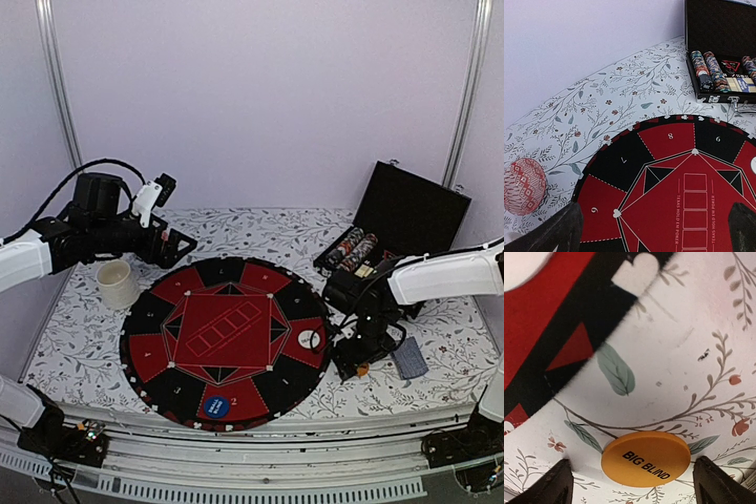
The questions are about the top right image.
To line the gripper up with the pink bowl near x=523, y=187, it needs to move 28 cm to the left.
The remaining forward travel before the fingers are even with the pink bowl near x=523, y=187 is 15 cm.
